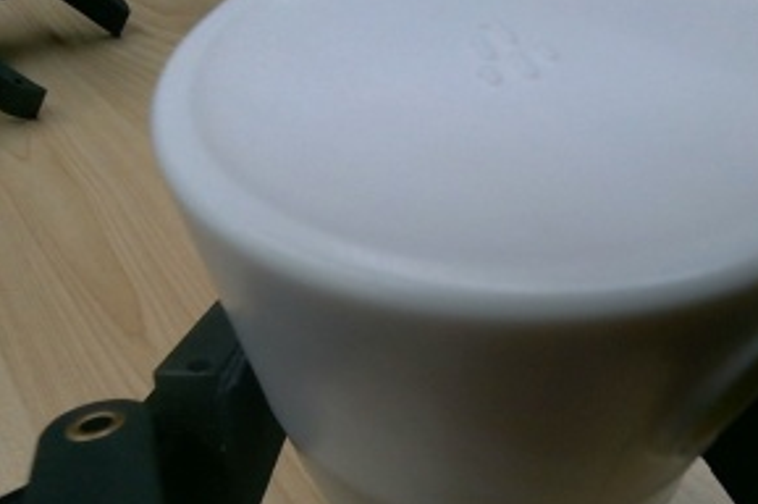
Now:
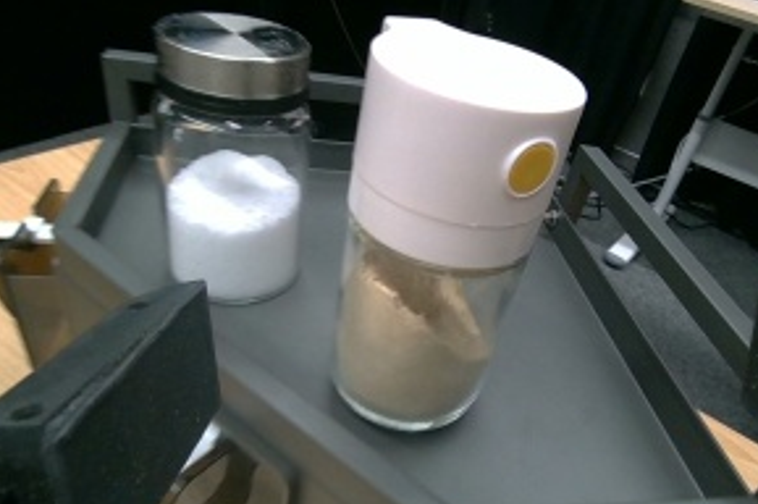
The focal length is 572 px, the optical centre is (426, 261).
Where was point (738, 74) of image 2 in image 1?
out of view
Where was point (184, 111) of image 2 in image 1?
out of view
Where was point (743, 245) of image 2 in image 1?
out of view
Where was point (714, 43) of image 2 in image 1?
out of view
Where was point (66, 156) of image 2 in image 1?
out of view
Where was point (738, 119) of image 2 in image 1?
out of view
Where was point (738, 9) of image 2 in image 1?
out of view
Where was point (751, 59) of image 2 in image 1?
out of view
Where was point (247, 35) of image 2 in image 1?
out of view
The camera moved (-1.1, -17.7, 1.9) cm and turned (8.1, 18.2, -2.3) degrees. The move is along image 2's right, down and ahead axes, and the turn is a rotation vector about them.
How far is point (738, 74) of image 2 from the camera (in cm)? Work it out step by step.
Same point in image 1: out of view, so can't triangulate
Depth by eye ≈ 199.2 cm
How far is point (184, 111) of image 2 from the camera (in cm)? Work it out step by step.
Same point in image 1: out of view, so can't triangulate
Depth by eye ≈ 18.4 cm
